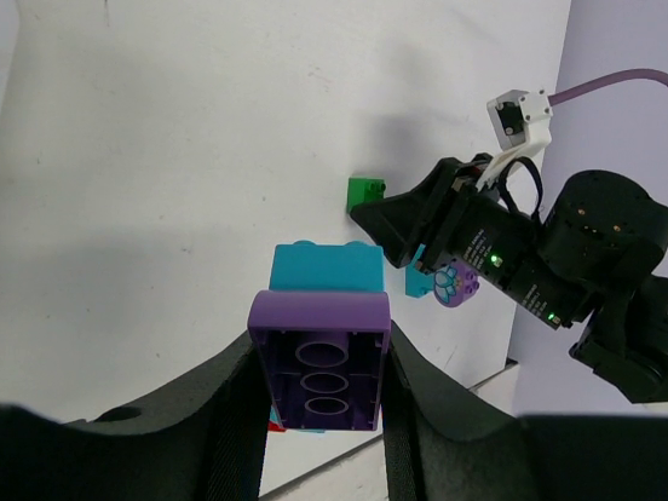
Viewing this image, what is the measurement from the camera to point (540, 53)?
71.1 centimetres

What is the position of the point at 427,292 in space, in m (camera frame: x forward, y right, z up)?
(0.550, 0.110, -0.049)

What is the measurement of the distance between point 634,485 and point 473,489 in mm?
20

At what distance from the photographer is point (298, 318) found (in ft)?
0.342

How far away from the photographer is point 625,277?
0.295m

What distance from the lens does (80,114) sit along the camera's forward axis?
0.272 meters

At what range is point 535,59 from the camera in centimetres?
70.5

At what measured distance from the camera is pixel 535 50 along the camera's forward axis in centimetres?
69.8

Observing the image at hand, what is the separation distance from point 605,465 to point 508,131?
1.145ft

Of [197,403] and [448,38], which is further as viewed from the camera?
[448,38]

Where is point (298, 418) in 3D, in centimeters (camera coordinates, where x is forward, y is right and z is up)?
(14.3, -1.1, -5.1)

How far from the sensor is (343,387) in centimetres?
12.8

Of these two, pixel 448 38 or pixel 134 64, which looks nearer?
pixel 134 64

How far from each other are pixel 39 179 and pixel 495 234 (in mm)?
301

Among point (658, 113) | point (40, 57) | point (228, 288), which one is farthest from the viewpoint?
point (658, 113)

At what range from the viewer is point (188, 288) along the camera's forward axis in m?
0.343

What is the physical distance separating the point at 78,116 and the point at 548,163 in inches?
30.57

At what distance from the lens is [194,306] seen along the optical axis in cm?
35.0

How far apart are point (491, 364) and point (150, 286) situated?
66.0 cm

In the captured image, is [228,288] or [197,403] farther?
[228,288]

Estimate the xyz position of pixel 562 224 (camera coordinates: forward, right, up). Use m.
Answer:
(0.294, 0.144, 0.016)

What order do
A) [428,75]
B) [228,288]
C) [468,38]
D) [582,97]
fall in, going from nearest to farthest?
[228,288]
[428,75]
[468,38]
[582,97]
